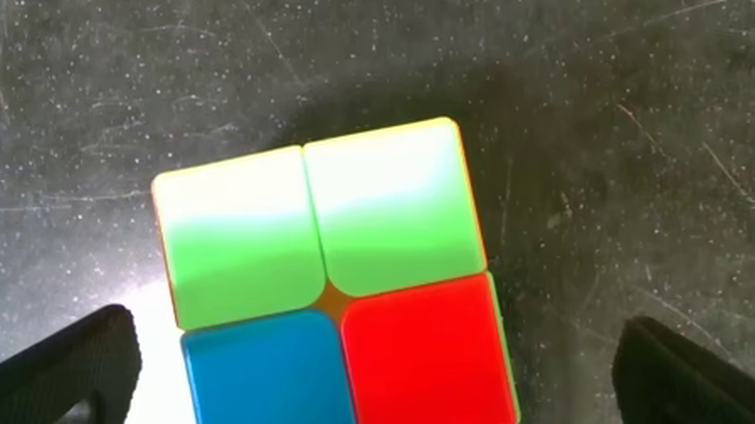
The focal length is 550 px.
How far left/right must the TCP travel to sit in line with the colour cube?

0.7 centimetres to the left.

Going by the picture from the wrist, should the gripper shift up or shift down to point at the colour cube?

Up.

